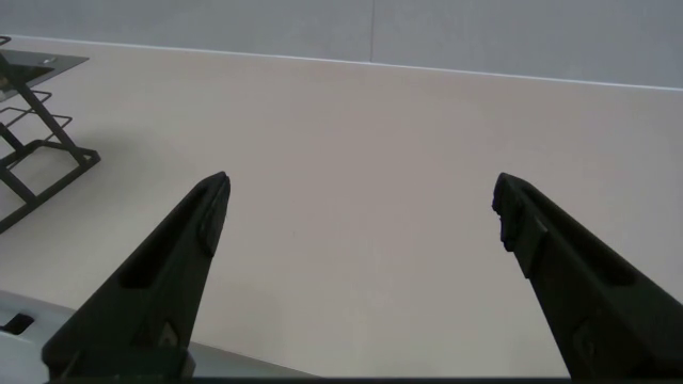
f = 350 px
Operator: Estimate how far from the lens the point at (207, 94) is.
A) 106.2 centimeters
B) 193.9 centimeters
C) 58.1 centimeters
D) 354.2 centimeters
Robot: C) 58.1 centimeters
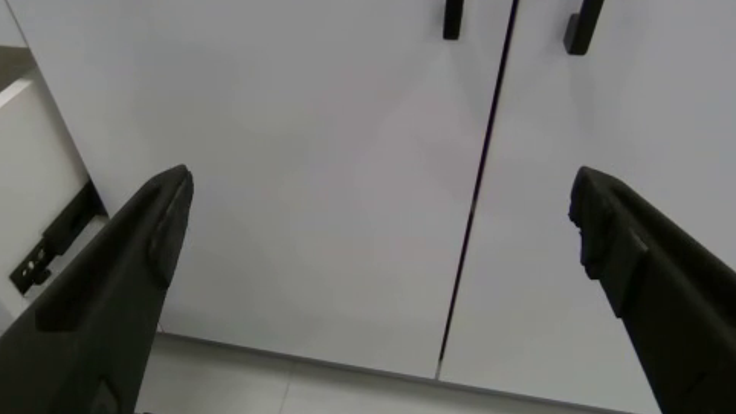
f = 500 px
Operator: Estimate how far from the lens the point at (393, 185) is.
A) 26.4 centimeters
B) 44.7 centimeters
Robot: B) 44.7 centimeters
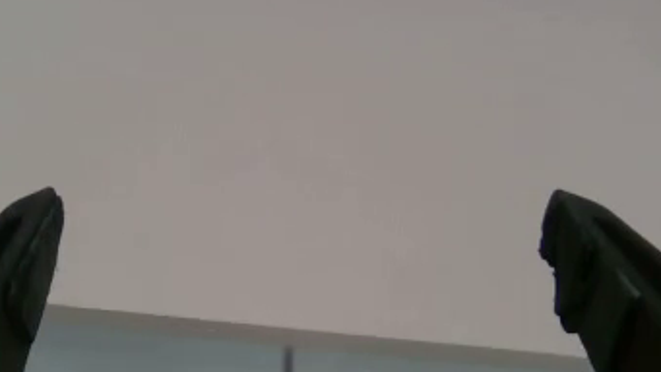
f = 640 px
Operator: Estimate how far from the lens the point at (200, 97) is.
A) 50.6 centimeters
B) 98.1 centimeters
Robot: A) 50.6 centimeters
